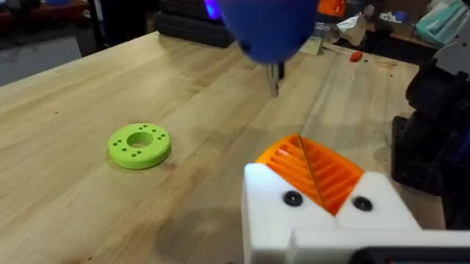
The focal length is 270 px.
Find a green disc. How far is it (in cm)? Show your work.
Location: (139, 145)
Endpoints: (109, 149), (169, 142)
Size in the image = √((169 − 109)² + (149 − 142)²) = 60 px
True size ≈ 8.4 cm
Depth = focal length × true size ÷ size in the image = 270 × 8.4 ÷ 60 = 37.8 cm
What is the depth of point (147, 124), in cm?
43.3
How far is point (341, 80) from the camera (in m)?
0.69
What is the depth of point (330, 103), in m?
0.59
